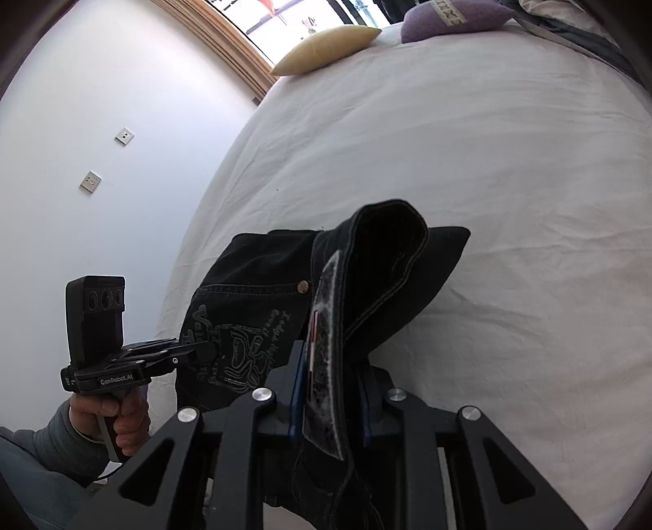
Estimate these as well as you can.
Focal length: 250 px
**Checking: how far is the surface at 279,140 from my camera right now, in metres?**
Looks like 0.468 metres.

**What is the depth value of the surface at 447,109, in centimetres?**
I'd estimate 27.6 centimetres.

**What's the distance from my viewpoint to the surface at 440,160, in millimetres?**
242 millimetres or so.

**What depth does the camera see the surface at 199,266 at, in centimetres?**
40.4 centimetres.

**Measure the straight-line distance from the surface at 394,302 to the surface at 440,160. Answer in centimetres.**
Best guess: 21.4 centimetres.

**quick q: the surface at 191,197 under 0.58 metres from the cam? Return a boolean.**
false

